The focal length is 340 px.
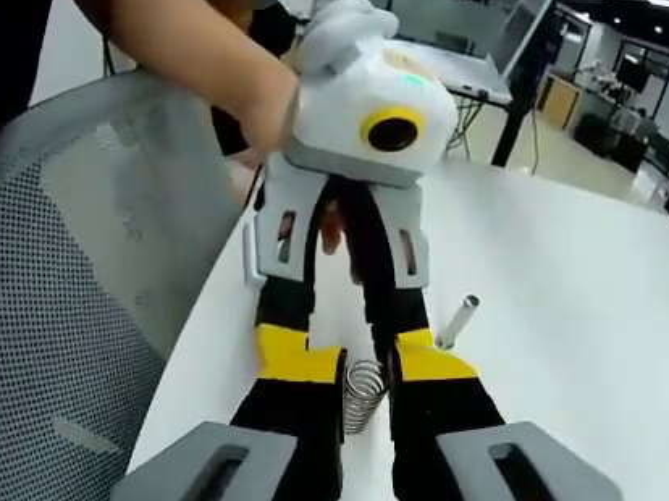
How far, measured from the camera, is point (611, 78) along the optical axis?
3459mm

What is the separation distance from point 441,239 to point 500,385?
189 millimetres

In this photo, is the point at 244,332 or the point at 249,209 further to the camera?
the point at 249,209

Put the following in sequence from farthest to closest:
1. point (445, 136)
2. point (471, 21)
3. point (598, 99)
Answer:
point (471, 21)
point (598, 99)
point (445, 136)

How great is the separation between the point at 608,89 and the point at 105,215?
596.6 centimetres

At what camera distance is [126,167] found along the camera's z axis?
0.722ft

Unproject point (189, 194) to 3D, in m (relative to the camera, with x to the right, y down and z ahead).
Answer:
(-0.132, -0.047, 0.289)

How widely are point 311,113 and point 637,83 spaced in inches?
228.33

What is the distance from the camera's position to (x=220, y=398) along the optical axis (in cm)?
21.0

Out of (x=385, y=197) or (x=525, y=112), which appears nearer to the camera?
(x=385, y=197)

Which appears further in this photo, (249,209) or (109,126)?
(249,209)

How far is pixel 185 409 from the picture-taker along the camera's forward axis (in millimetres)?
196

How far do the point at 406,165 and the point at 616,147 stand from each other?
5533 mm

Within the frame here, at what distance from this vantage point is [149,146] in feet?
0.790

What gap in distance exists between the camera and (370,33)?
12.9 cm

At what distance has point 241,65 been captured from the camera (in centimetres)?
20.2

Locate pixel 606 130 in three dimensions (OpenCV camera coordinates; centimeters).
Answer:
(398.5, -160.0, 359.8)

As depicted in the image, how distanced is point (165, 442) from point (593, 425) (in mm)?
331

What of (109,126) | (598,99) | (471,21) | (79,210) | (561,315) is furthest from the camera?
(471,21)

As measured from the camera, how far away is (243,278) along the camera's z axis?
294 mm

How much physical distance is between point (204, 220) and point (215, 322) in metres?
0.103

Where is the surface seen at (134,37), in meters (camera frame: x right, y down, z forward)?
(-0.161, -0.156, 0.195)

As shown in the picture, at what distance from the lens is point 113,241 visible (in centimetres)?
20.8
